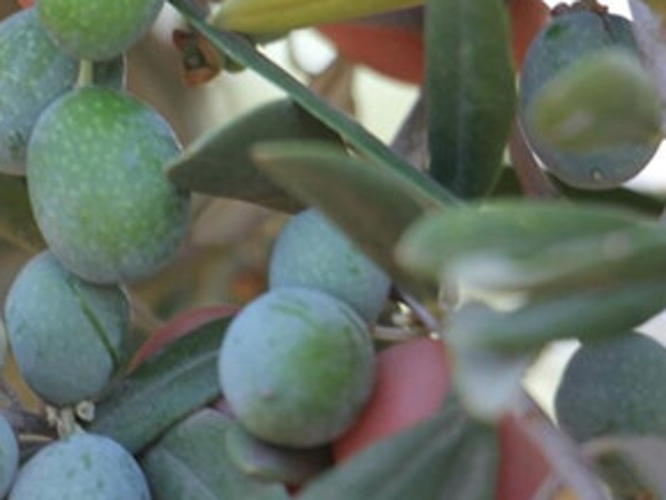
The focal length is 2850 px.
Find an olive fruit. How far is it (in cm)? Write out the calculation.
Position in the image: (107, 185)
Edge pixels: (79, 88), (132, 279)
Size in the image = sqrt((132 - 79)^2 + (279 - 88)^2) = 198 px
Real size ≈ 1.7 cm
Depth = focal length * real size / size in the image = 2850 * 1.7 / 198 = 24.5 cm
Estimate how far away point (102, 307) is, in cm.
25.1
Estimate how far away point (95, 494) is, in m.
0.236
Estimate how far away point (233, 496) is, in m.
0.238
